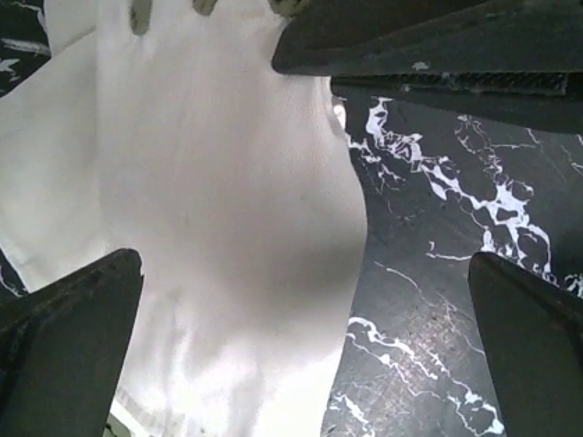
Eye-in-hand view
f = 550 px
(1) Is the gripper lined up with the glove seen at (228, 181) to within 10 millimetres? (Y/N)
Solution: N.
